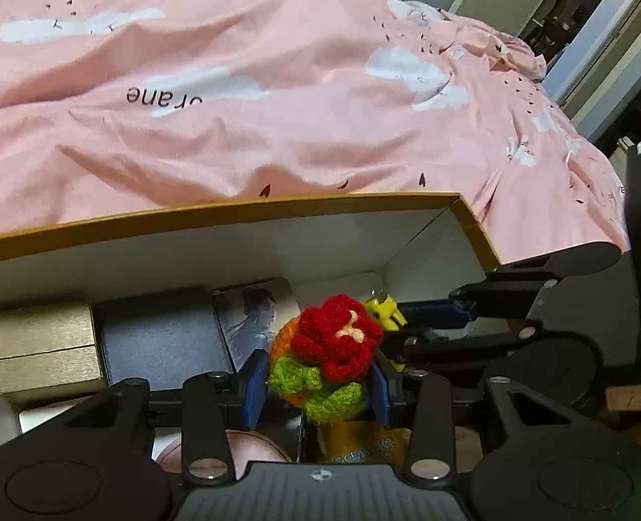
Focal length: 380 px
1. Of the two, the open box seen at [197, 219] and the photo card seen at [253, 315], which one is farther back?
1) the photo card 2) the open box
1
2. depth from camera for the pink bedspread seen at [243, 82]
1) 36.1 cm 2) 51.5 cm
1
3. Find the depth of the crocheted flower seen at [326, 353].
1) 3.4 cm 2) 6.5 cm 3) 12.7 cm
3
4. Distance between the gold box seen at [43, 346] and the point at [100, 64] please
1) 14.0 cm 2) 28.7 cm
2
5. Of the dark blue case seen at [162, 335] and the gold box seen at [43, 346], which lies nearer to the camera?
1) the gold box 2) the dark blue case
1
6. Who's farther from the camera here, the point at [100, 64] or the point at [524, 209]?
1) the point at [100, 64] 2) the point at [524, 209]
2
